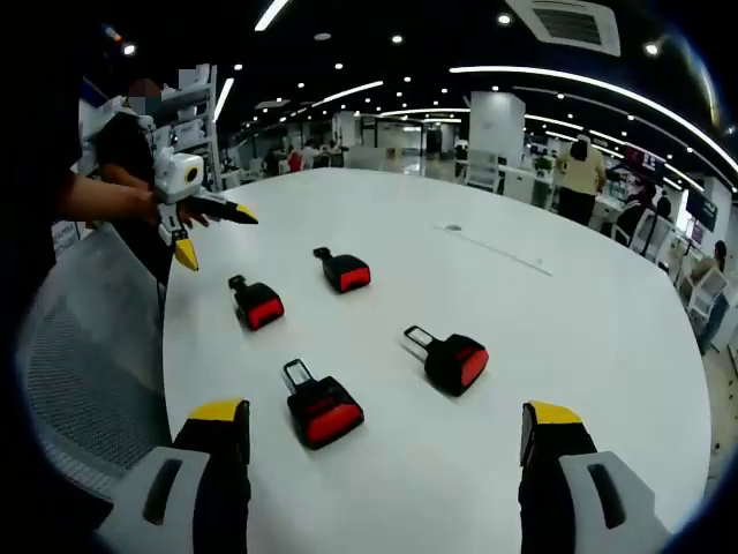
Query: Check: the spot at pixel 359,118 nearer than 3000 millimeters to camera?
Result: No.
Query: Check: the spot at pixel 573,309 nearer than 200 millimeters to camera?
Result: No.
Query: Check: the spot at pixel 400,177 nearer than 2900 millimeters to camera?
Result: Yes.
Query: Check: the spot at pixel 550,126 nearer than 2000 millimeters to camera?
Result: No.
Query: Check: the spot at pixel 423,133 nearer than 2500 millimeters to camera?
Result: No.
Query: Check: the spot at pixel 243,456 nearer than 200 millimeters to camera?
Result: Yes.
